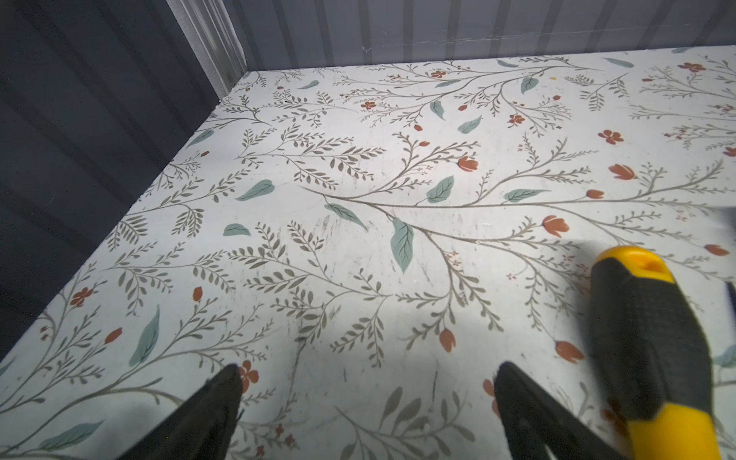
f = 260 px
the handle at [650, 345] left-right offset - 4.3in right
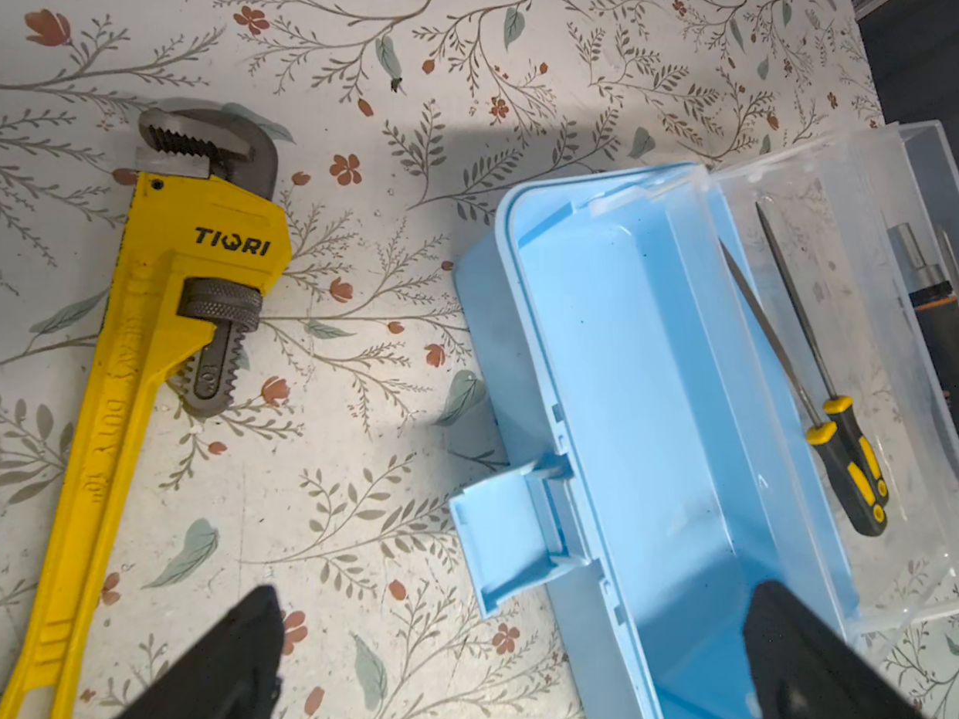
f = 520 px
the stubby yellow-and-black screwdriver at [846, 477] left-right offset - 7.1in right
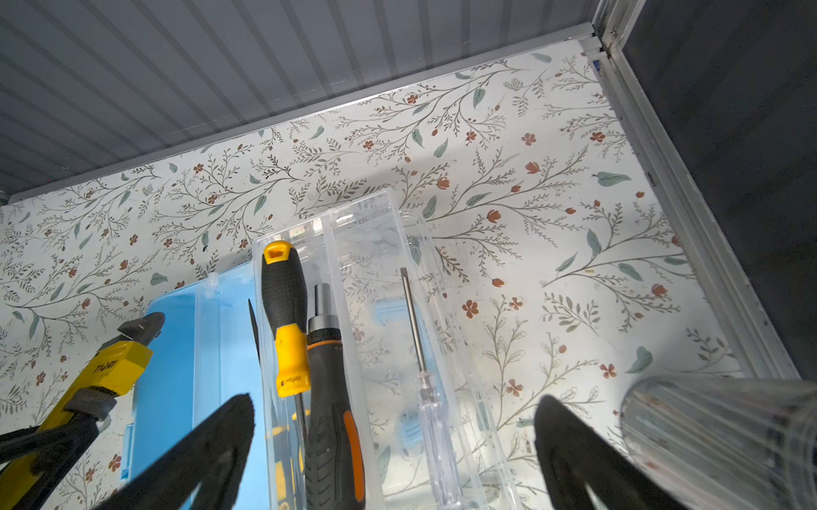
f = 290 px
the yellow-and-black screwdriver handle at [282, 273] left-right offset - 3.2in left
